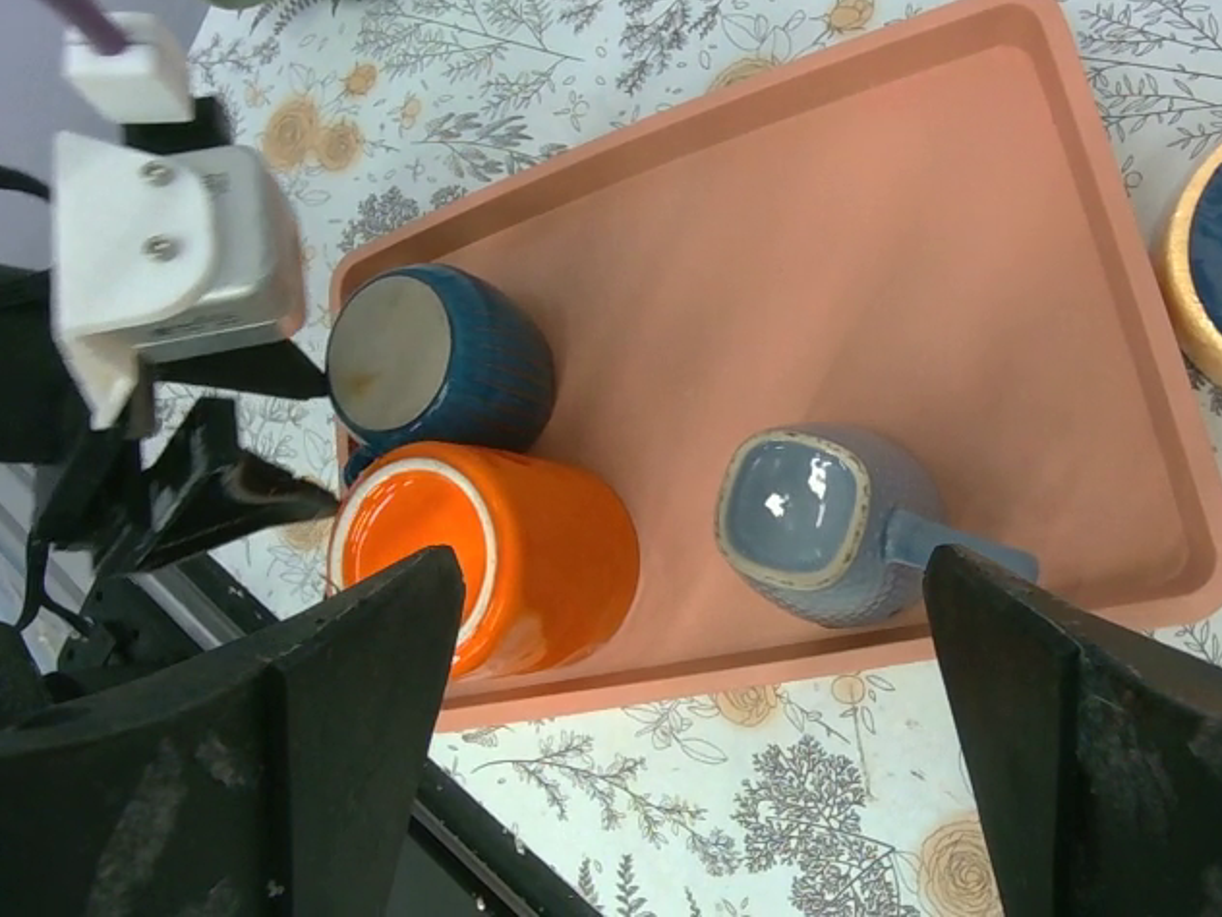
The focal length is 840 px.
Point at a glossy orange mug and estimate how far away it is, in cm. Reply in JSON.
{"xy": [532, 521], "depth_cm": 28.4}
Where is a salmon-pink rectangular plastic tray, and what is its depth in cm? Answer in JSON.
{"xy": [840, 248], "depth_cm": 32.8}
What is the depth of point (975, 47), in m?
0.312
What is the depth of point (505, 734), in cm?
37.8
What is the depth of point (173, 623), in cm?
45.8
